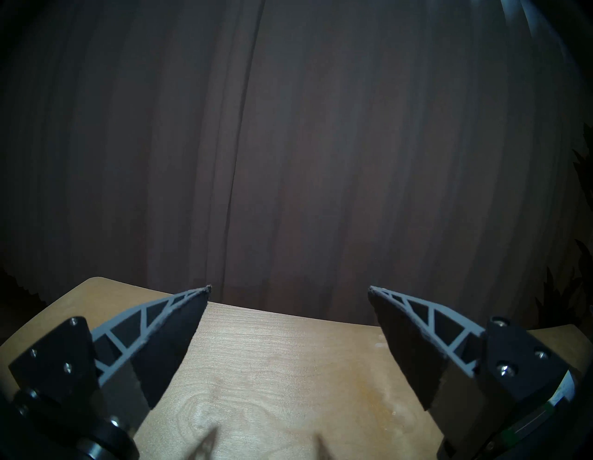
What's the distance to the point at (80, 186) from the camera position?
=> approximately 784 millimeters
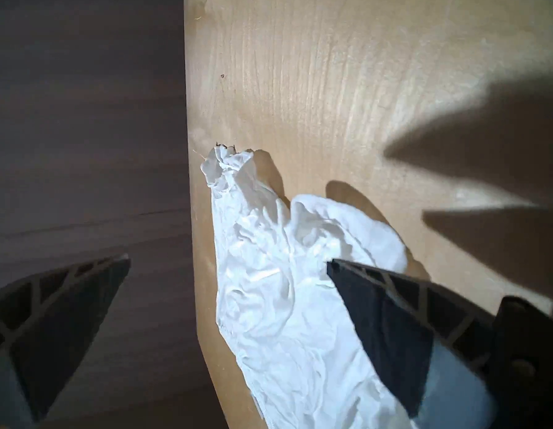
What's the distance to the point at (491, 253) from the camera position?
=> approximately 120 millimeters
